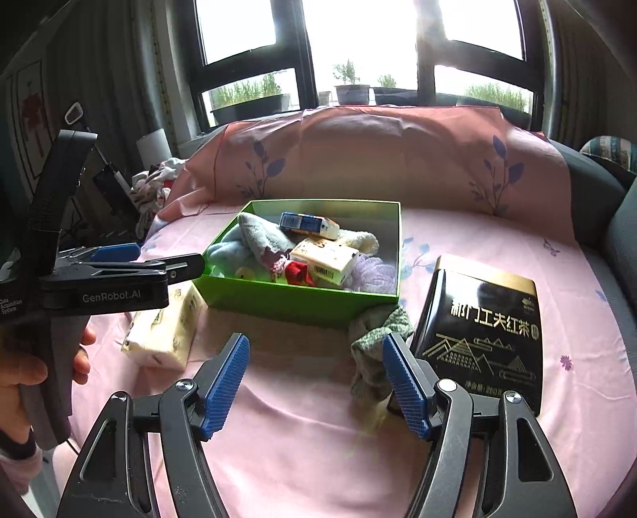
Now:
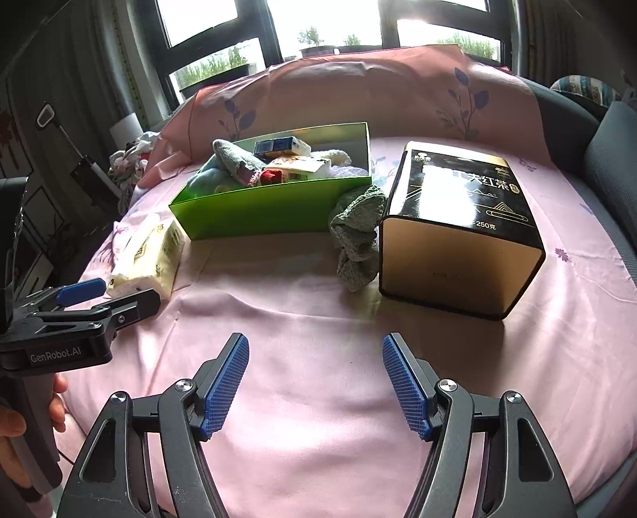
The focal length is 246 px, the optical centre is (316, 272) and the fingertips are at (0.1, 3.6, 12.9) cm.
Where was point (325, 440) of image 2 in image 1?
out of view
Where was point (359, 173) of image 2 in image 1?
[385, 274]
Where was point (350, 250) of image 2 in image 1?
[365, 374]
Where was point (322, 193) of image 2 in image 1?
[345, 304]
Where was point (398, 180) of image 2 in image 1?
[426, 315]
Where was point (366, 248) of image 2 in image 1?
[381, 377]
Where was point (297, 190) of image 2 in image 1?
[321, 296]
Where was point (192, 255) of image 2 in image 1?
[208, 325]
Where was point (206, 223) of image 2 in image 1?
[224, 295]
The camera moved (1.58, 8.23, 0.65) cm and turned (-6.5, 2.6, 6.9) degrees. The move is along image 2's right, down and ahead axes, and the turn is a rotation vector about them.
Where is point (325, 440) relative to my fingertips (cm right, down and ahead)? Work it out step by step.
Match in image 1: out of view, so can't triangulate
Estimated depth ≈ 14.3 cm
Right of the camera ≈ 0.6 cm
Down from the camera ≈ 11.8 cm
Offset = (right, down, depth) − fingertips = (0.6, 11.8, 14.3) − (0.1, 3.6, 12.9) = (0.5, 8.2, 1.4) cm
Between the fingers? no
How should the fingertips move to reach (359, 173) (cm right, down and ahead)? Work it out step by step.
Match in image 1: (385, 274)
Lens distortion: too large to triangulate
Estimated depth ≈ 29.7 cm
Right of the camera ≈ 5.5 cm
Down from the camera ≈ -12.9 cm
Offset = (right, down, depth) − fingertips = (5.5, -12.9, 29.7) − (0.1, 3.6, 12.9) = (5.4, -16.5, 16.8) cm
Between the fingers? no
